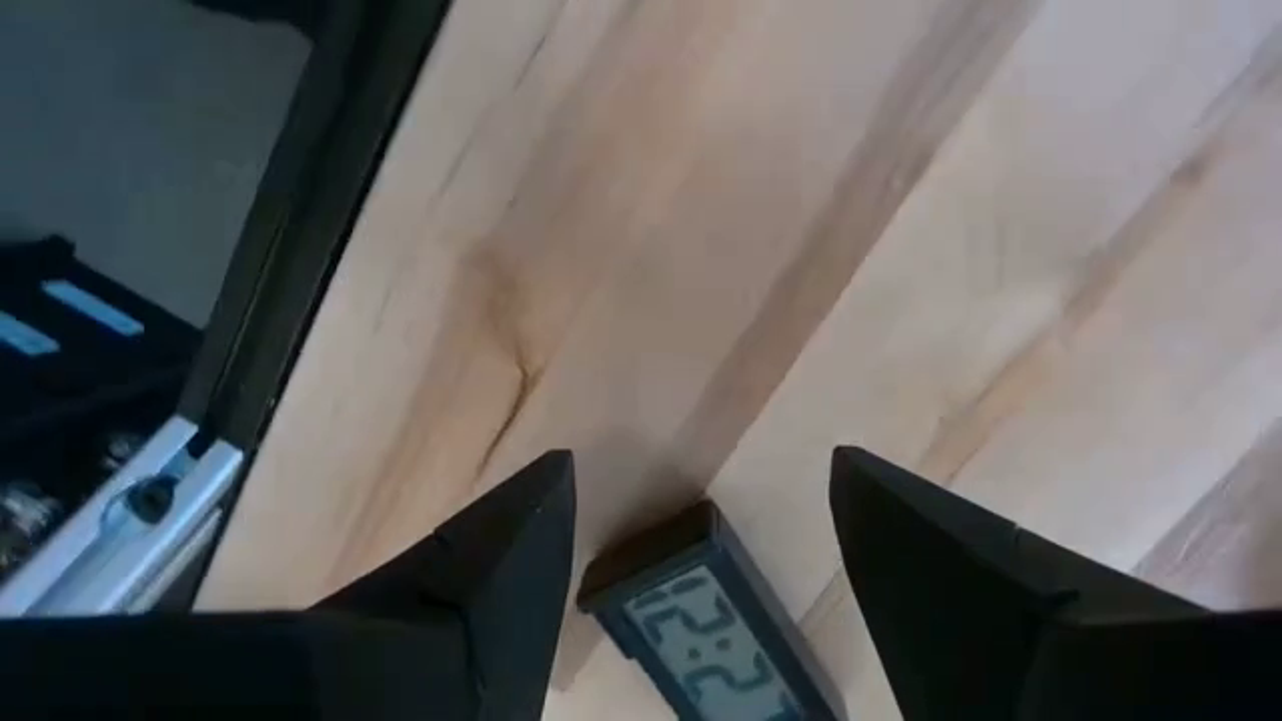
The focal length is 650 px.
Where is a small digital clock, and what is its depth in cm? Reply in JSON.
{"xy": [690, 639], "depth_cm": 14.2}
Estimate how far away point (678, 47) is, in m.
0.121
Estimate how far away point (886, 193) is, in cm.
12.4
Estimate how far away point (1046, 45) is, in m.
0.115
